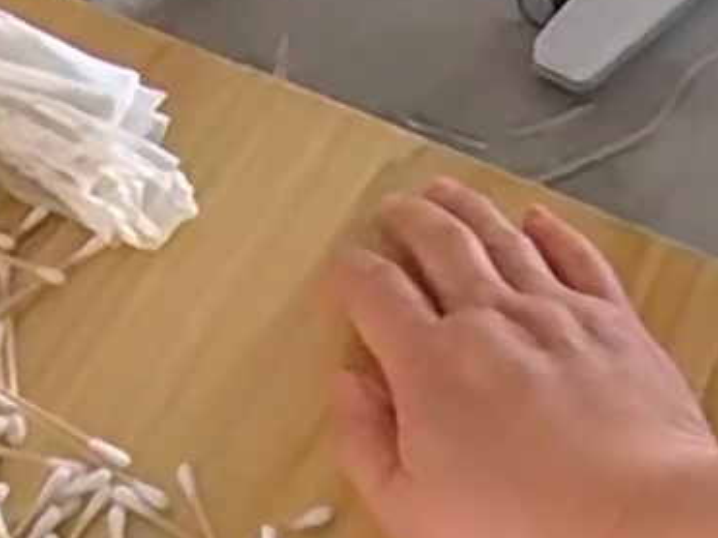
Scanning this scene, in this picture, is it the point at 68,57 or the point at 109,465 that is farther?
the point at 68,57

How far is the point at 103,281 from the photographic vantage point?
1.577ft

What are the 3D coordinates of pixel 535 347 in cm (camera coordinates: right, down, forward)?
(5.1, 2.3, 41.4)

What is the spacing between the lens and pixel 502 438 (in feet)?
1.29

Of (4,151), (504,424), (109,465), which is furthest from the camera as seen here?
(4,151)

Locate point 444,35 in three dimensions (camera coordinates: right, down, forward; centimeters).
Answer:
(7.3, -20.2, 121.5)

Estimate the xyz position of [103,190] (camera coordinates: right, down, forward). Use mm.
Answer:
(-85, -26, 480)

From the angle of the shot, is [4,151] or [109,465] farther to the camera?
[4,151]

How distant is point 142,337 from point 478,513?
0.14 meters

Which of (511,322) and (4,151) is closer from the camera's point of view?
(511,322)

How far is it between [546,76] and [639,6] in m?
0.11

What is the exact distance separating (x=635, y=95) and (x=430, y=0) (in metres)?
0.20

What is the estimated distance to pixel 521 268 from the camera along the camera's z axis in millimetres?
445

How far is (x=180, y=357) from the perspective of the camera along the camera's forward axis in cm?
47.1

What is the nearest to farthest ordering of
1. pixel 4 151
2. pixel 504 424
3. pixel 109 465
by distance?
pixel 504 424, pixel 109 465, pixel 4 151

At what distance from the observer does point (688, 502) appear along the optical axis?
36.2 cm

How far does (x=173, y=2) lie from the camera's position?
46.97 inches

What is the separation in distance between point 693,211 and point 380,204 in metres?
0.72

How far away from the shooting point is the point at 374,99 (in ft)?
3.96

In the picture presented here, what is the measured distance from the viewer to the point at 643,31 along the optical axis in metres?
1.20

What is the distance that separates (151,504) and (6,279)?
0.317 feet

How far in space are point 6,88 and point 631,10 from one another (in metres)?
0.79

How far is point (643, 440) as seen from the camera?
39.8cm
